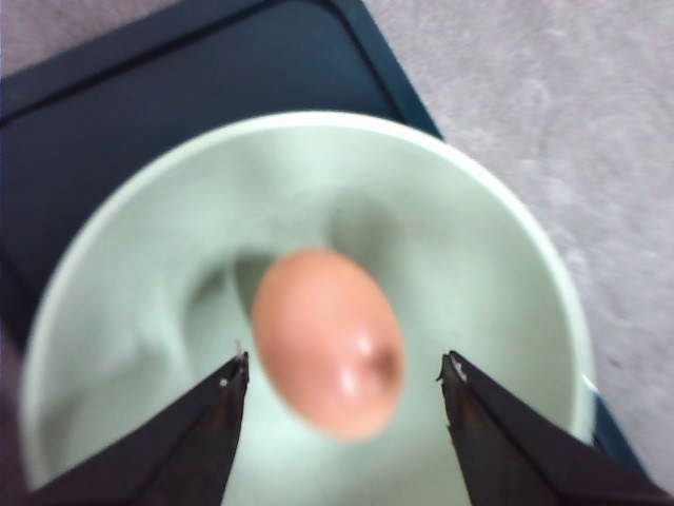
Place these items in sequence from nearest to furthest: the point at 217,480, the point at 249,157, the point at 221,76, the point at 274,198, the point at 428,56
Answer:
the point at 217,480 < the point at 249,157 < the point at 274,198 < the point at 221,76 < the point at 428,56

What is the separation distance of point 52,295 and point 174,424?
45mm

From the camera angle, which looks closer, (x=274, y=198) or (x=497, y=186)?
(x=497, y=186)

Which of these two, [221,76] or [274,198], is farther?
[221,76]

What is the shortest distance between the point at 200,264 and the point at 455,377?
8.6 cm

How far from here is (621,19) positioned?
0.220 metres

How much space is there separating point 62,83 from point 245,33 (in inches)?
2.61

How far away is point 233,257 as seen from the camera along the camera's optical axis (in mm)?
164

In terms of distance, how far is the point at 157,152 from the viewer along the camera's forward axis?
171mm

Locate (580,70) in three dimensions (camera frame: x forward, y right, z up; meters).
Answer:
(0.213, 0.102, 0.080)

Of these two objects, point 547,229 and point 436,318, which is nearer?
point 436,318

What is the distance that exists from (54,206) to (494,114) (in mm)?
171

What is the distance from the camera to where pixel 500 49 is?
20.6 cm

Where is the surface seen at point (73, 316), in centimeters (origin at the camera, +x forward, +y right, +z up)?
(11.2, -6.5, -1.5)

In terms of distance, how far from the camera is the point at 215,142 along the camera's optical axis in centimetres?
11.6

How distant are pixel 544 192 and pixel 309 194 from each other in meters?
0.106

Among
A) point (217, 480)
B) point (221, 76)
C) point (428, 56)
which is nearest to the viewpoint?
point (217, 480)

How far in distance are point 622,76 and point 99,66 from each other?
8.51 inches

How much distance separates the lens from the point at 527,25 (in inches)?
8.26

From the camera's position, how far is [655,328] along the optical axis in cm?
20.5

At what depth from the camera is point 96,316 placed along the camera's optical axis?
0.118 metres

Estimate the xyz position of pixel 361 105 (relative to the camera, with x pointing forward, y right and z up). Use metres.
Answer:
(0.187, 0.004, 0.057)

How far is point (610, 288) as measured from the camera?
0.667 feet
